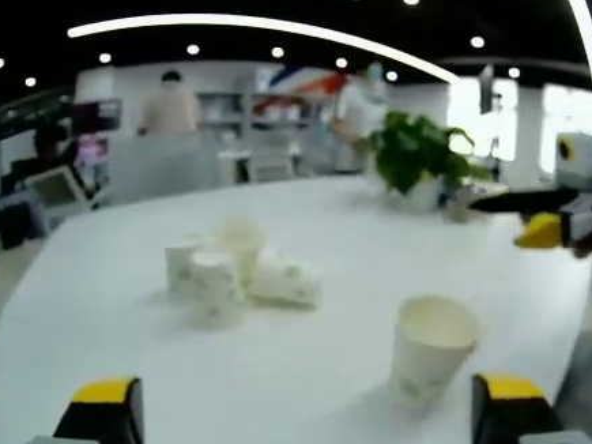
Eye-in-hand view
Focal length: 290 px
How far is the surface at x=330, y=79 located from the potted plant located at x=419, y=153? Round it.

About 589cm.

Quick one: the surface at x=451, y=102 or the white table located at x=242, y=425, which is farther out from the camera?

The surface at x=451, y=102 is further.

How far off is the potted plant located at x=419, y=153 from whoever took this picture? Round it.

I'd say 73cm.

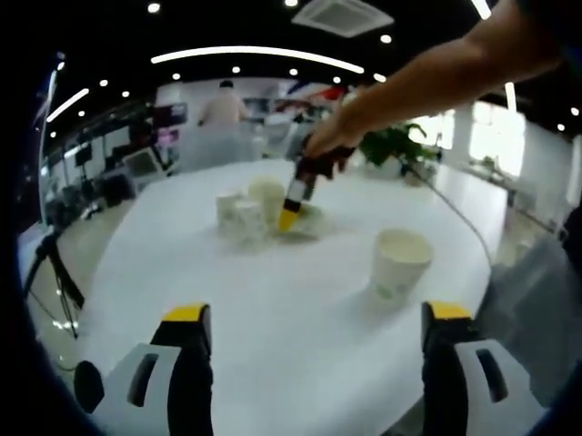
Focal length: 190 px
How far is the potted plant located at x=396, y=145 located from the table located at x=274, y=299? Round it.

About 75cm.

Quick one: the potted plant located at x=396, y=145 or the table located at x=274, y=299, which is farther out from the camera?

The potted plant is further.

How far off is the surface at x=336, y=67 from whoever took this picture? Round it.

I'd say 473cm.

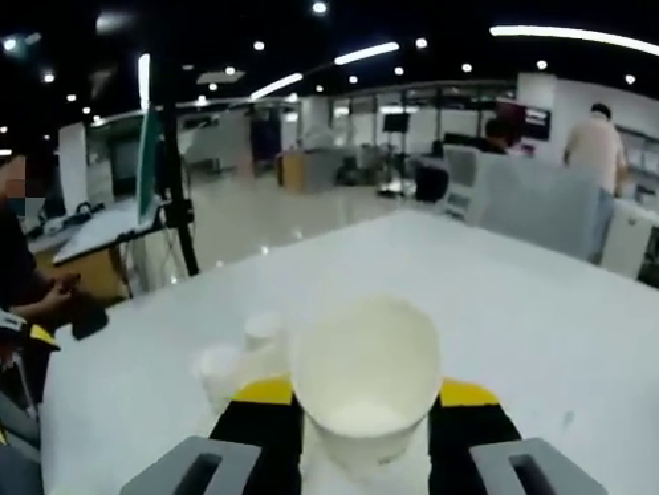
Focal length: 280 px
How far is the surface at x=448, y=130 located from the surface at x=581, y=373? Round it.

About 559cm.

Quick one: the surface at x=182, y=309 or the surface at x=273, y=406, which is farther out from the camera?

The surface at x=182, y=309 is further.

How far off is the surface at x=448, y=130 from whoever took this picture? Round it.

I'd say 485cm.

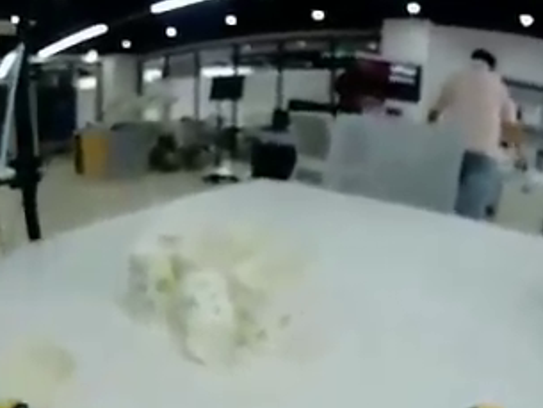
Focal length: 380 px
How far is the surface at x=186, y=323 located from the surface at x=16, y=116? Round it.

About 67cm.

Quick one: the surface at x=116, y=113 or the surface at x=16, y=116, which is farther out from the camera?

The surface at x=116, y=113 is further.

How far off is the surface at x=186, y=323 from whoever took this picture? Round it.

I'd say 36cm.

